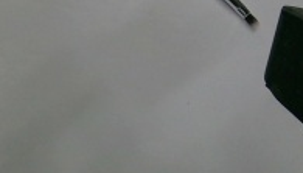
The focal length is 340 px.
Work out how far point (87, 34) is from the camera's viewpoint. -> 16.6 centimetres
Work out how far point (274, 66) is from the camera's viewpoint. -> 10.0 centimetres
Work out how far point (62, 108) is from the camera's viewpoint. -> 15.6 centimetres
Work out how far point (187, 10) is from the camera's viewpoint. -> 17.9 centimetres
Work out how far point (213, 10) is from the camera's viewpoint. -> 18.2 centimetres
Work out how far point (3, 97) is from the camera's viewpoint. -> 15.2 centimetres
